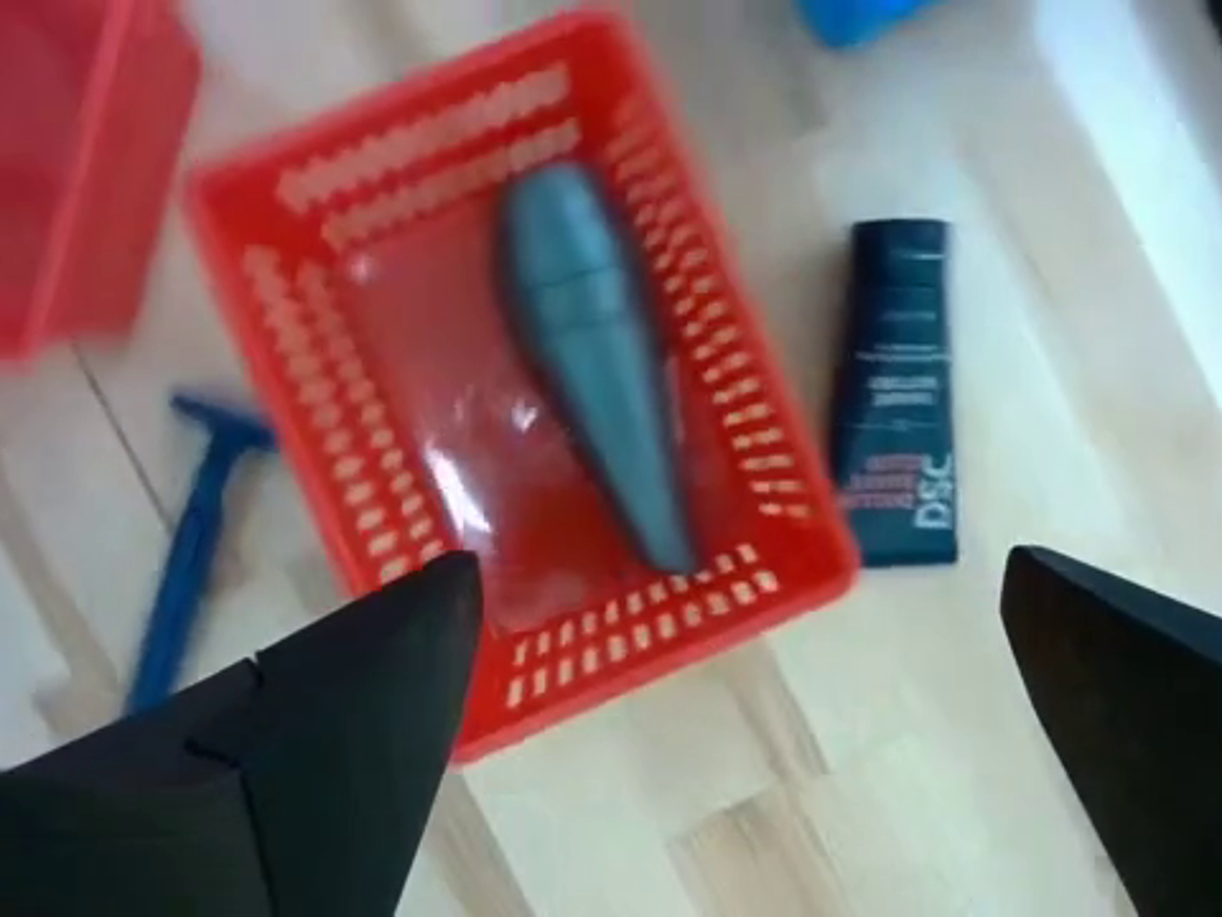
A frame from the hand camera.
What's the physical length of the grey bottle seen at (599,383)?
around 10.1 cm

What gripper opening do I need for the grey bottle seen at (599,383)?
around 3.2 cm

i need the depth for the grey bottle seen at (599,383)
around 20.5 cm

